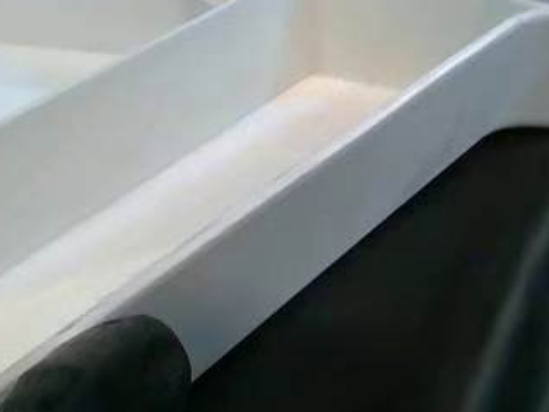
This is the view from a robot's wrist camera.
Which is the more distant of the surface at x=240, y=305 and the surface at x=5, y=55? Format: JSON
Answer:
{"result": "surface at x=5, y=55"}
how far away is the surface at x=5, y=55 from the surface at x=520, y=106
(Unit: centimeters) Format: JSON
Answer:
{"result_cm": 15.6}
Range to the surface at x=457, y=241? (Unit: centimeters) Format: JSON
Answer:
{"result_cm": 16.9}
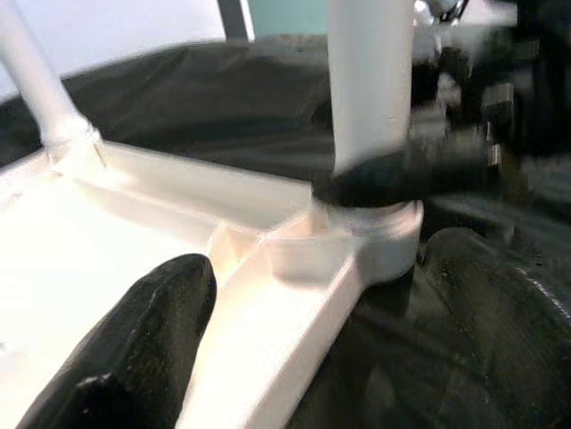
Which is the more distant of the surface at x=322, y=365 and the surface at x=470, y=321? Format: JSON
Answer:
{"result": "surface at x=322, y=365"}
how far away is the surface at x=484, y=111 from the surface at x=303, y=332
(Unit: centimeters) Format: JSON
Answer:
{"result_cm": 11.2}
Range to the surface at x=102, y=344? (Unit: centimeters) Format: JSON
Answer:
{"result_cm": 6.0}
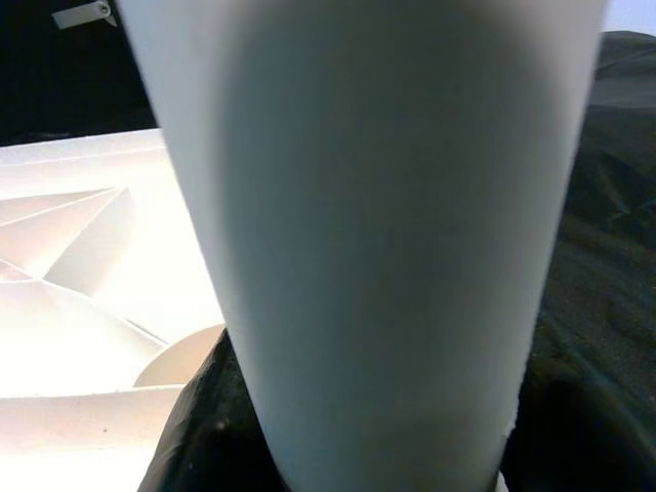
how far away is the surface at x=259, y=401 from the surface at x=476, y=74
(Unit: centimeters) Format: JSON
Answer:
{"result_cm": 5.0}
Range to the surface at x=476, y=74? (Unit: centimeters) Format: JSON
Answer:
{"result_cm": 4.7}
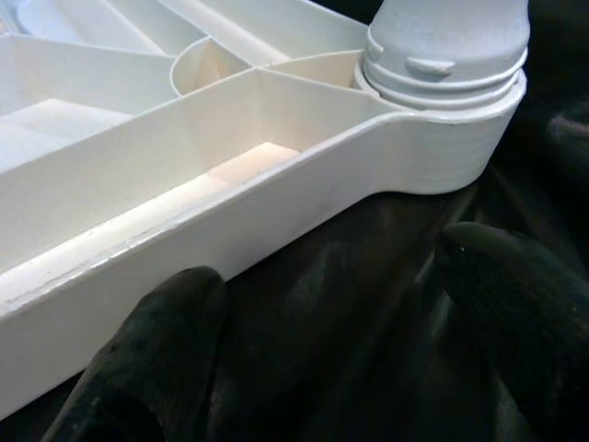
how far away is the surface at x=572, y=189 from the surface at x=422, y=424
(Unit: centimeters) Format: JSON
Answer:
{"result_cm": 11.4}
Range to the surface at x=422, y=424? (Unit: centimeters) Format: JSON
Answer:
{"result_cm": 8.8}
